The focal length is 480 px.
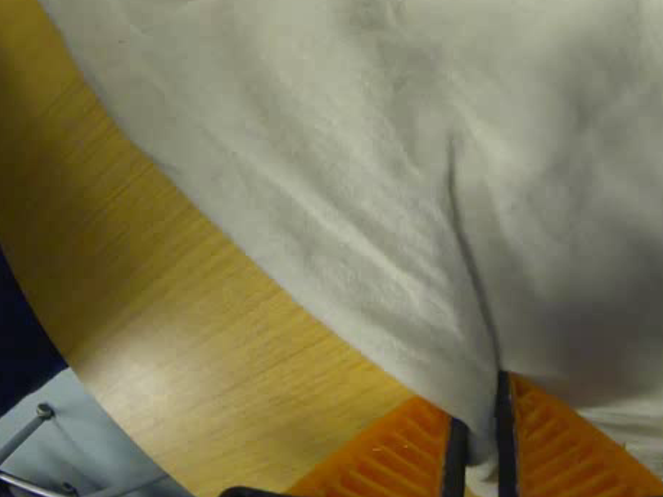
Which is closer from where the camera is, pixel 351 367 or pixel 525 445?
pixel 525 445

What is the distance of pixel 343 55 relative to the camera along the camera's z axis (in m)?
0.123

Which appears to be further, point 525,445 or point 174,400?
point 174,400

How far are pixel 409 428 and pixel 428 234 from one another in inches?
2.43

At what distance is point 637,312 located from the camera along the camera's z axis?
115 mm

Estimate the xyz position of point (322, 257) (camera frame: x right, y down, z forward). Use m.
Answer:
(-0.003, 0.003, 0.131)

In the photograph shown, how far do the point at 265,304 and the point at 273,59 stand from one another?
83 mm

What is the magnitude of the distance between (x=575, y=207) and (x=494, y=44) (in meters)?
0.059

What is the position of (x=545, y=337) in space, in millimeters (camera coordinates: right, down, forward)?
(61, 32, 123)

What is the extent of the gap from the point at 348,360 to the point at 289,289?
0.030m

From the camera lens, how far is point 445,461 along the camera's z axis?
0.099 m

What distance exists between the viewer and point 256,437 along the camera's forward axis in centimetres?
15.3

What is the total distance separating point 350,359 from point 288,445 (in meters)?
0.048

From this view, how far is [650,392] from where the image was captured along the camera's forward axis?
0.115 m

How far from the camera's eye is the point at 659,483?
0.070 metres

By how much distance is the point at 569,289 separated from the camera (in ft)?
0.392

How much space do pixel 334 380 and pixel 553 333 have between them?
6.9 cm

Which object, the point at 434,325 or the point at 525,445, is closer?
the point at 525,445

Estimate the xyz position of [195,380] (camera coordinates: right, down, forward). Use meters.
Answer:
(-0.051, 0.053, 0.155)

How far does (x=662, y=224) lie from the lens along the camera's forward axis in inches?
4.30

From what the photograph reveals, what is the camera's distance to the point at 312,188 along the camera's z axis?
0.129 meters
